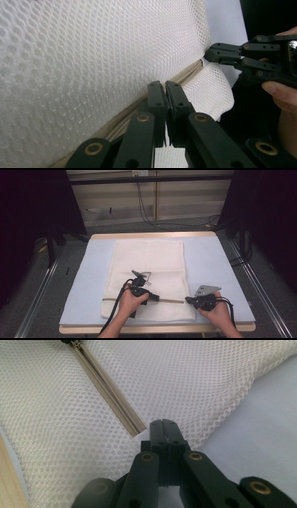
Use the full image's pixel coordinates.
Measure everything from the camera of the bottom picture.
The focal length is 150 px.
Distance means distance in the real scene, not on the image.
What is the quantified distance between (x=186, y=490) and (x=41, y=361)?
156mm

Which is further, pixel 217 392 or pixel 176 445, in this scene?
pixel 217 392

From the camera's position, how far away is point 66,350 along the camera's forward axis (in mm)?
152

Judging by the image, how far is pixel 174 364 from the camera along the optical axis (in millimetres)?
146

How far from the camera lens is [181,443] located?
72 mm

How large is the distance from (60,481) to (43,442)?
2.6 cm

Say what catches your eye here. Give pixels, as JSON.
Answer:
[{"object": "slider", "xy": [73, 342]}, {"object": "mesh", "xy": [210, 374]}]

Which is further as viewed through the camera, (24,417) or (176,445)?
(24,417)

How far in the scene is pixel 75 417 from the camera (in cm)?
9.6

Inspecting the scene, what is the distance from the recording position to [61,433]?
9.1 centimetres

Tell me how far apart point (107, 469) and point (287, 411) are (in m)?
0.165

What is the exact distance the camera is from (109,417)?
99 mm

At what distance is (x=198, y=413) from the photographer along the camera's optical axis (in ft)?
0.342

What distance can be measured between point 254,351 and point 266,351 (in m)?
0.013

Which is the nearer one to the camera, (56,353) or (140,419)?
(140,419)

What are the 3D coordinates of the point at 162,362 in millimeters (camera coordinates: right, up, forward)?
(13, 59, 147)

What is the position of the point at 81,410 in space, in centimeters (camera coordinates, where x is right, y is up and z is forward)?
(-4.3, 0.9, 9.8)

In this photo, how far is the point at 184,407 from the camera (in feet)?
0.361
